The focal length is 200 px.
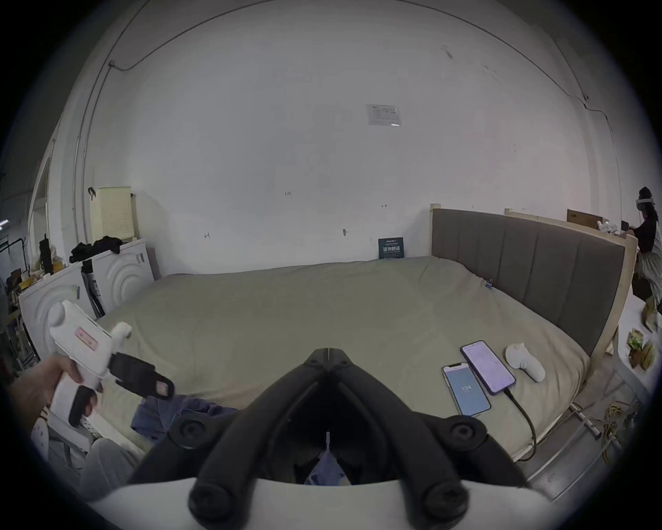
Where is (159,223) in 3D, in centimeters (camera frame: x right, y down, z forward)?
(-140.1, -34.4, 117.7)

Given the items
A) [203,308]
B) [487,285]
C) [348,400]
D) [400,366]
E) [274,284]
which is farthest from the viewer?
[274,284]

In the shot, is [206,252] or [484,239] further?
[206,252]

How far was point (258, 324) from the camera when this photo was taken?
1.963 feet

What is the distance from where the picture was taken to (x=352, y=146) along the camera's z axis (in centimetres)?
109.6

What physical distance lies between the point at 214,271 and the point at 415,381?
1429 millimetres

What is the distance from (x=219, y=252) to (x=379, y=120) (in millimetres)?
1432

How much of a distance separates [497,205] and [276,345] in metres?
1.834

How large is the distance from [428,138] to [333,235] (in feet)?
3.183

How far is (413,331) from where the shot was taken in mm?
498

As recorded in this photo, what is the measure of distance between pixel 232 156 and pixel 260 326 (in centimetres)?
113.8

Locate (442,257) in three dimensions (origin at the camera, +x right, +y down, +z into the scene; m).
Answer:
(0.659, -0.044, 1.036)

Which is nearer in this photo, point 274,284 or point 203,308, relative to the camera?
point 203,308

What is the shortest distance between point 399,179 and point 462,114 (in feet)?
2.827

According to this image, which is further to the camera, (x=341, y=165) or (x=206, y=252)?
(x=206, y=252)

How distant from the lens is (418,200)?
1.197 metres

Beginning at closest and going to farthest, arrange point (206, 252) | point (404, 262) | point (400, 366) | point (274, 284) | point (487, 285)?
point (400, 366) → point (487, 285) → point (274, 284) → point (404, 262) → point (206, 252)

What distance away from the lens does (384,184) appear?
3.829 ft

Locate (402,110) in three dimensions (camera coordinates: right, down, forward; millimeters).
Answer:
(491, -1066, 1012)

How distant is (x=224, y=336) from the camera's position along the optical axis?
52.8 cm

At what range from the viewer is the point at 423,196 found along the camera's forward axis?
3.897 feet

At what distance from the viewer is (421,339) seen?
46.5 cm

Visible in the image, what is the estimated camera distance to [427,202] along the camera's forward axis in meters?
1.199
